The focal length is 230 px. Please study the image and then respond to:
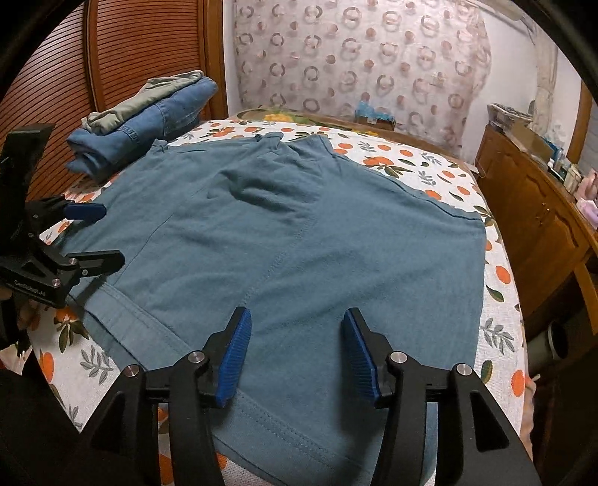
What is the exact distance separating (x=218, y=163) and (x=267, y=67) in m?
1.848

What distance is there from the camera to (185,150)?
0.263m

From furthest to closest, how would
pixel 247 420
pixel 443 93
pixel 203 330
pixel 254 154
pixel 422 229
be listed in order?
pixel 443 93, pixel 254 154, pixel 422 229, pixel 203 330, pixel 247 420

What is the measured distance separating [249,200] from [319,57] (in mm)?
1791

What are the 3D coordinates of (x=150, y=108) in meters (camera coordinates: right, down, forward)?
(-0.212, -0.220, 0.244)

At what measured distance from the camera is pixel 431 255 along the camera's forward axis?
15.4 centimetres

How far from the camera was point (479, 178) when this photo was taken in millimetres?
1267

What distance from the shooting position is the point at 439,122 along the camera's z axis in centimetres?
126.2

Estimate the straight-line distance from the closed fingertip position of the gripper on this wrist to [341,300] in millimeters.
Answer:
29

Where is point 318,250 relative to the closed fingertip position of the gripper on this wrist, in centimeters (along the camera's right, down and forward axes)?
(1.4, -4.2, 2.5)

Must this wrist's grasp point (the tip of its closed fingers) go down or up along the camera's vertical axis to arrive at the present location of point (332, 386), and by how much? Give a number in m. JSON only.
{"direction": "down", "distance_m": 0.024}

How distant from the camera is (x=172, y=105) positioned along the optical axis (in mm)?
265

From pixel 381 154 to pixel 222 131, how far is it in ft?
0.830

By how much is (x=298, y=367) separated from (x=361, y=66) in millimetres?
1865

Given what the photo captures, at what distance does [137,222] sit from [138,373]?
0.156 meters

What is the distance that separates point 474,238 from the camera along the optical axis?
0.554 ft

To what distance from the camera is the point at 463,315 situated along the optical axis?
121 mm

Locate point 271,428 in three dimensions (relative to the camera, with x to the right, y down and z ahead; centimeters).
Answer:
(-1.0, 7.4, 8.4)

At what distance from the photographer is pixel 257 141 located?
10.52 inches

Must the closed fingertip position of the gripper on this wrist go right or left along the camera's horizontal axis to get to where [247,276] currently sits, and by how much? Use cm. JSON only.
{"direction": "left", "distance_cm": 3.0}

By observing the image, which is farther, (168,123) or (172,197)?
(168,123)

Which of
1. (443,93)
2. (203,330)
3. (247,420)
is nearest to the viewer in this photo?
(247,420)

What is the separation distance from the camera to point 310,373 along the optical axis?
104 millimetres

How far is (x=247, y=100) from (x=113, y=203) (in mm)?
1998

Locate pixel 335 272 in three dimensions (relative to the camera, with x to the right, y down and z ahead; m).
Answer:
(0.025, 0.008, 0.143)

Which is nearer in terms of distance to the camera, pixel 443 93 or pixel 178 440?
pixel 178 440

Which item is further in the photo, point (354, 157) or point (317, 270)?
point (354, 157)
